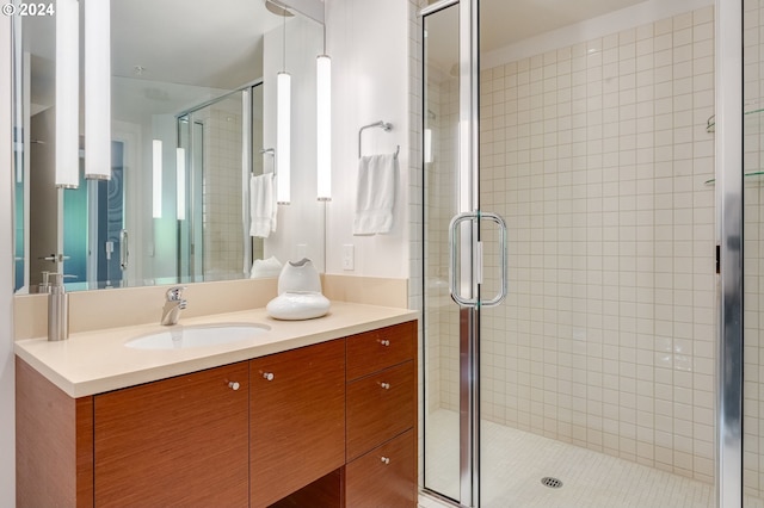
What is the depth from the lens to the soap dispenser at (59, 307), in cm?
128.0
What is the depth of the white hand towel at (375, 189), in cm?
191.8
